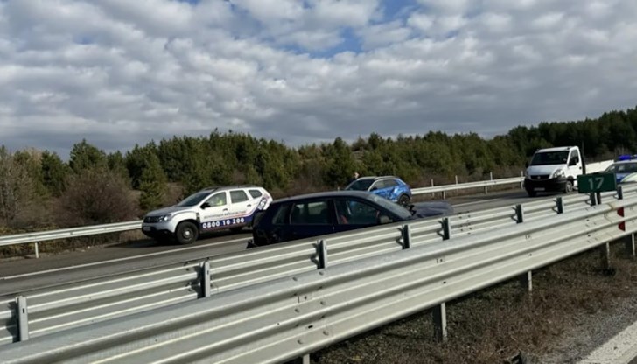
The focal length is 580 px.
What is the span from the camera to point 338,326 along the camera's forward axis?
4.32 m

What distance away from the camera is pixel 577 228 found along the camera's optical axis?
7586 millimetres

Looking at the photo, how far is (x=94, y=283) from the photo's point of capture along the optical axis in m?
3.26

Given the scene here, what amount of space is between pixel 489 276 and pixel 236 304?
127 inches

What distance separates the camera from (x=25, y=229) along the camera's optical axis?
862 inches

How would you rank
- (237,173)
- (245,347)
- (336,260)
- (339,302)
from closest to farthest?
(245,347) < (339,302) < (336,260) < (237,173)

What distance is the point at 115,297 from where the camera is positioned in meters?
3.34

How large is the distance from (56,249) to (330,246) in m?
16.6

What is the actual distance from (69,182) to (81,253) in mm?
8635

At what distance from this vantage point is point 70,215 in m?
23.8

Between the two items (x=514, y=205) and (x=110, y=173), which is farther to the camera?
(x=110, y=173)

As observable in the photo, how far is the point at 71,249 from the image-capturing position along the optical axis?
19.2m

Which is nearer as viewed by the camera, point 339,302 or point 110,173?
point 339,302

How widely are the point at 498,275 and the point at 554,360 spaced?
1233mm

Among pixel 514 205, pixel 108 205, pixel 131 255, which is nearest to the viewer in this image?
pixel 514 205

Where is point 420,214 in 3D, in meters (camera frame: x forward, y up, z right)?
(9.56, -0.54, 1.69)

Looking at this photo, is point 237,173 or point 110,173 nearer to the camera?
point 110,173

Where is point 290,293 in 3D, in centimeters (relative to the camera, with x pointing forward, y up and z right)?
(400, -77, -19)

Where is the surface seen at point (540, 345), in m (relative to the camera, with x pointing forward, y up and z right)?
(5.26, -1.49, 2.02)

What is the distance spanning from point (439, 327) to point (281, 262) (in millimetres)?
1775

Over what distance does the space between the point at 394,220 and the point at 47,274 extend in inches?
354

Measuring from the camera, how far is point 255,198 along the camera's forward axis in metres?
21.1

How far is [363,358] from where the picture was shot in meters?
5.02
